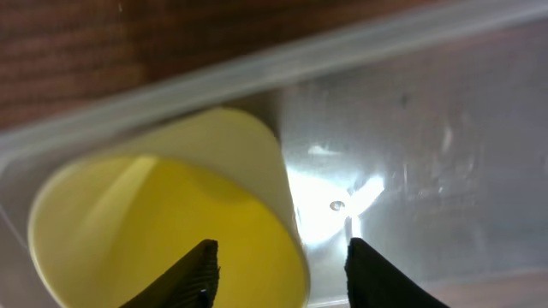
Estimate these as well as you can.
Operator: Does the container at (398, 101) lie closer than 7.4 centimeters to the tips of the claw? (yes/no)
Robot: no
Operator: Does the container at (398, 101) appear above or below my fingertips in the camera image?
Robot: above
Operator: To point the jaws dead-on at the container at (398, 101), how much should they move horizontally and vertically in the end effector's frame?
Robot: 6.3 centimeters right, 3.4 centimeters up
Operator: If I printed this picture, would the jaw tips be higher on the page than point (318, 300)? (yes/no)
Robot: yes
